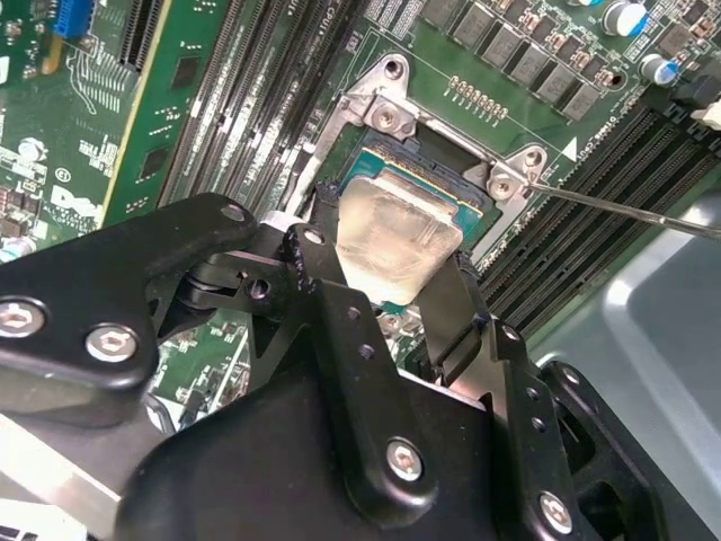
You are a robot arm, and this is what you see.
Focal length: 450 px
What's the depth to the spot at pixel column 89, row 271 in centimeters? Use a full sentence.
The depth at the spot at pixel column 89, row 271 is 6.9 cm.
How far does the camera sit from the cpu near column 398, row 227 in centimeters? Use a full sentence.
From where the picture was taken, the cpu near column 398, row 227 is about 14.4 cm away.
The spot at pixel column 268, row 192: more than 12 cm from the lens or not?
Yes.
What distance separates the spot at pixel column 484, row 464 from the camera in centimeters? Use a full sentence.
From the viewpoint of this photo, the spot at pixel column 484, row 464 is 7.8 cm away.
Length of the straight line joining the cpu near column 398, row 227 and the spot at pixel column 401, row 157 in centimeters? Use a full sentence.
The distance from the cpu near column 398, row 227 to the spot at pixel column 401, row 157 is 2.3 cm.
